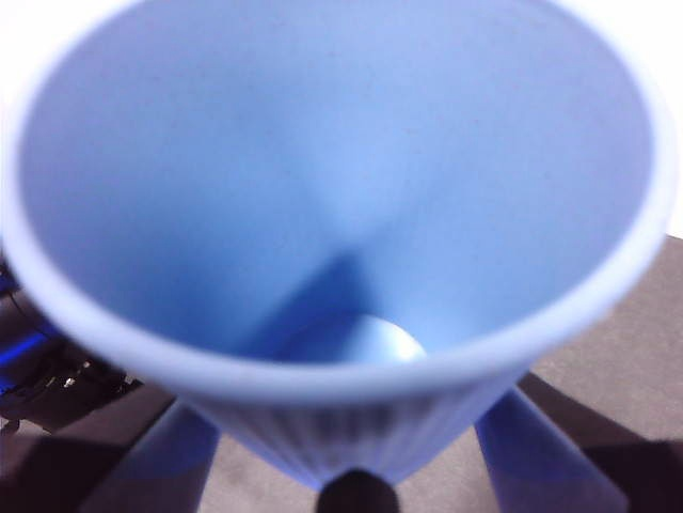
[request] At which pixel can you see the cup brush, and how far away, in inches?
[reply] No cup brush in this image.
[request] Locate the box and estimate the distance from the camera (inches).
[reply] Not in view.
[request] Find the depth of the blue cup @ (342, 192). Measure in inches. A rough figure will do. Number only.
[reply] 5
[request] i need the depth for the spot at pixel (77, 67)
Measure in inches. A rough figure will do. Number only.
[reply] 3
